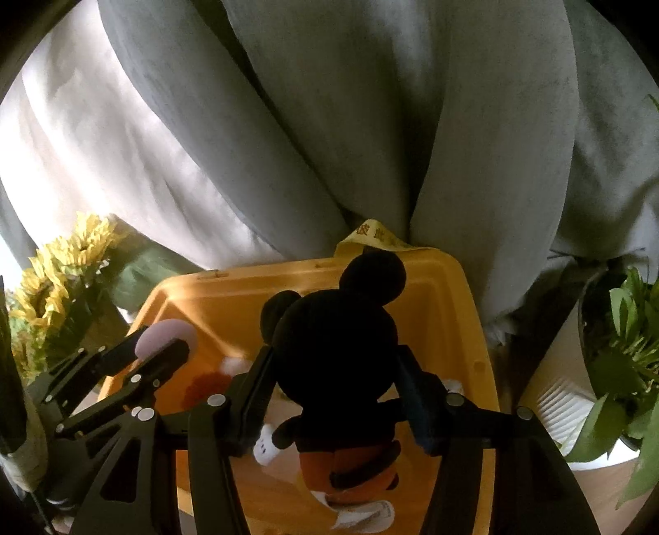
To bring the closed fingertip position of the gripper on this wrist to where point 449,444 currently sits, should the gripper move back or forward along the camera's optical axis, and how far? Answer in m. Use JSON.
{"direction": "back", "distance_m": 0.076}

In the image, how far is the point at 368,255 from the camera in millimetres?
137

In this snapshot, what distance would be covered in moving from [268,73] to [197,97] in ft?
0.144

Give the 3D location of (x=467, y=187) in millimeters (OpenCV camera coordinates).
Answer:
(71, -51, 114)

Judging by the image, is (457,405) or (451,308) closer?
(457,405)

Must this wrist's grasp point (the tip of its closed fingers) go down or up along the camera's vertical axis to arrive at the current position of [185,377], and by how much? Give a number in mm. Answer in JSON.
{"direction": "down", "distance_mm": 67}

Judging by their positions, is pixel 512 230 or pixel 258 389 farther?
pixel 512 230

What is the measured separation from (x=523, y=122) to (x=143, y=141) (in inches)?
12.28

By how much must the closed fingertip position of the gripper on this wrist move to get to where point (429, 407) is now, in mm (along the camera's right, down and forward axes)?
(29, 2, -60)

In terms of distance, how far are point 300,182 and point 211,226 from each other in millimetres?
148

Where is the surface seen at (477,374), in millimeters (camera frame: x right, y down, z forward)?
(73, 46, 108)

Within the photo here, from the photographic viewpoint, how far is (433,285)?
0.175 m

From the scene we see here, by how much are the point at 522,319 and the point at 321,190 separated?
251mm

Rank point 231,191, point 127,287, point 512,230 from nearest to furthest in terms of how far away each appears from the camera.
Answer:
point 512,230, point 231,191, point 127,287

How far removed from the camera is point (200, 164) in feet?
0.505

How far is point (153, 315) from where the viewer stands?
209 millimetres

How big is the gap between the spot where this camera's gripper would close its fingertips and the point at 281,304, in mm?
44

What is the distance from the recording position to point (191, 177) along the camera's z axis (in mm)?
231

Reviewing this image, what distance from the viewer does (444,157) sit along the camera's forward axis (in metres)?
0.109

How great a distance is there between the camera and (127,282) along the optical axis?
8.22 inches

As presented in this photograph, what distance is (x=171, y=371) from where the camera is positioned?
127 mm

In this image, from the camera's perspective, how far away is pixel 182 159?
0.714 feet

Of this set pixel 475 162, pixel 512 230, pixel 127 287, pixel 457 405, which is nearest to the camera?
pixel 457 405

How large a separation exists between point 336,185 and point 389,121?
60 millimetres

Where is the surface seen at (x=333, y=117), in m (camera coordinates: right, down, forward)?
(0.000, -0.099, 0.127)

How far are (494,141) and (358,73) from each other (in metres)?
0.083

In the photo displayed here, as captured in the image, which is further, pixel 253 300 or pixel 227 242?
pixel 227 242
